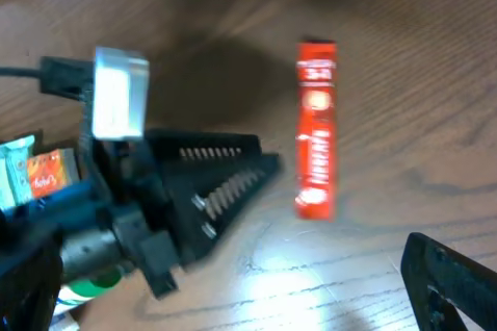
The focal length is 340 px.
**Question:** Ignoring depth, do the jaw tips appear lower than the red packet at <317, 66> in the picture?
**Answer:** Yes.

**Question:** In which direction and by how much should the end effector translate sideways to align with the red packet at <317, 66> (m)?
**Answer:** 0.082 meters right, approximately.

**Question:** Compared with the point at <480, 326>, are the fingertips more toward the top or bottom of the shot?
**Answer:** The fingertips are nearer the top of the shot than the point at <480, 326>.

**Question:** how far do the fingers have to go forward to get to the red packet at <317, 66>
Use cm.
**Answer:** 23.8 centimeters or so.

